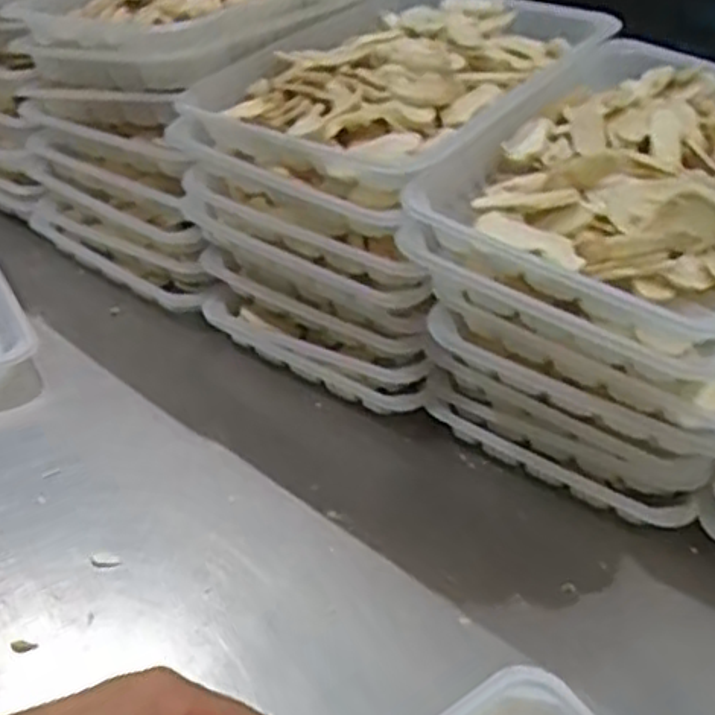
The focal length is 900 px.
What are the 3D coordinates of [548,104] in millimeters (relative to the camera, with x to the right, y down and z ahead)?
(101, -133, 473)

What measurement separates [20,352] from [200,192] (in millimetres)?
142

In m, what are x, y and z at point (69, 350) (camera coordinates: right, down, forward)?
(-0.181, -0.004, 0.560)

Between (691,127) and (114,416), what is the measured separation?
0.349 metres

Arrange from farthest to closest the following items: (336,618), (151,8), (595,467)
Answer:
(151,8)
(595,467)
(336,618)

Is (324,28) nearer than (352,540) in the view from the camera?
No

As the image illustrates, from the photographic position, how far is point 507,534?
0.476 metres

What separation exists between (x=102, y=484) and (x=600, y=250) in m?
0.278

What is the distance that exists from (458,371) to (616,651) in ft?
0.532

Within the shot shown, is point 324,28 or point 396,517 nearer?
point 396,517

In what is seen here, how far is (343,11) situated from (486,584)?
36.0 centimetres

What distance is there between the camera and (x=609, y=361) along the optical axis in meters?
0.397

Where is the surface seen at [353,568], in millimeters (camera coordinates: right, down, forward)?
(-2, 106, 449)

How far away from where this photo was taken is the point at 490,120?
1.436ft

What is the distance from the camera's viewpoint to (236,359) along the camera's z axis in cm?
56.8

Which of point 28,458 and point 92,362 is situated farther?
point 92,362

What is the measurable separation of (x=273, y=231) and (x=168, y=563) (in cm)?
18.1

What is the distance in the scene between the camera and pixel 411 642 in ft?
1.371

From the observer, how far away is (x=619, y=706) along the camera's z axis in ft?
1.326

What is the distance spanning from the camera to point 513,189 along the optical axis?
0.432 meters

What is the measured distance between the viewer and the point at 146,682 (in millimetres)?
292

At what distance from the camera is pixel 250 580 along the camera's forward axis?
0.436 m

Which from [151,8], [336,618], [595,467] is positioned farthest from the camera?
[151,8]
